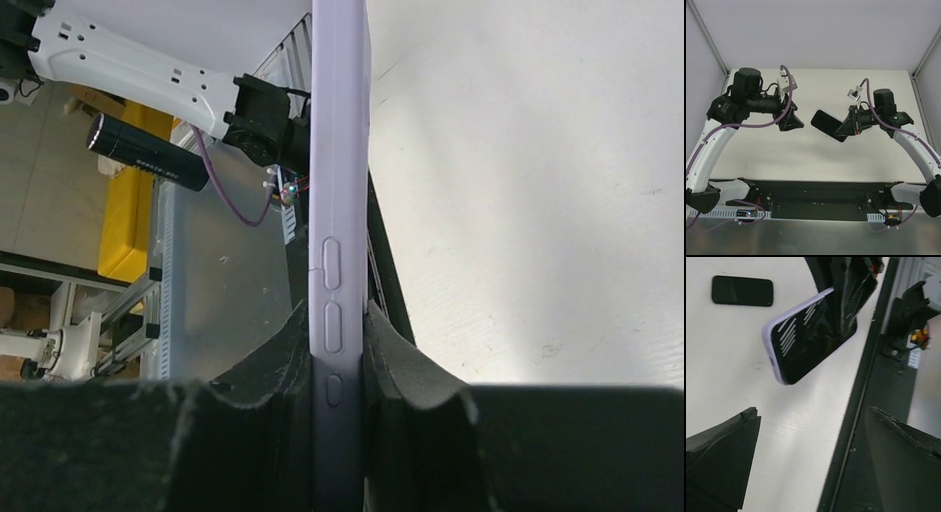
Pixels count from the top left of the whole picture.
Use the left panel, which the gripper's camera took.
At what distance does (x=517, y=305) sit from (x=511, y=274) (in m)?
0.03

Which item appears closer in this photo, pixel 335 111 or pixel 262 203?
pixel 335 111

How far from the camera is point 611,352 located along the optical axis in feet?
0.96

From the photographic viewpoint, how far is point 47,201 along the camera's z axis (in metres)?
2.17

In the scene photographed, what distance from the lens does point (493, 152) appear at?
0.40 metres

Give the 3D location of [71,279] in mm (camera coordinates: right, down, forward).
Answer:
(-1457, 108, 2211)

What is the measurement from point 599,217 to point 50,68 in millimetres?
534

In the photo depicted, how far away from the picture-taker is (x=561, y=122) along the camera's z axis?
35.9 centimetres

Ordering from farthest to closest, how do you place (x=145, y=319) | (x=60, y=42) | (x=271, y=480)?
(x=145, y=319), (x=60, y=42), (x=271, y=480)

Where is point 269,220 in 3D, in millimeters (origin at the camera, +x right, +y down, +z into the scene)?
(-112, -58, 625)

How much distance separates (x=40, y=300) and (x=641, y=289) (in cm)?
278.0

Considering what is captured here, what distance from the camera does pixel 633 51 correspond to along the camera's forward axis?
0.33m

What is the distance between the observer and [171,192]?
2.964ft

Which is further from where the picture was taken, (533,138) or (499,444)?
(533,138)

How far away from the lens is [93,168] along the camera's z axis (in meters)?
2.39

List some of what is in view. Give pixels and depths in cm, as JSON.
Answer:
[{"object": "case", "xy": [340, 160], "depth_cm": 9.5}]

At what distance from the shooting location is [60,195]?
2.22 meters

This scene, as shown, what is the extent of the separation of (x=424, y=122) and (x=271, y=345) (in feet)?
1.38
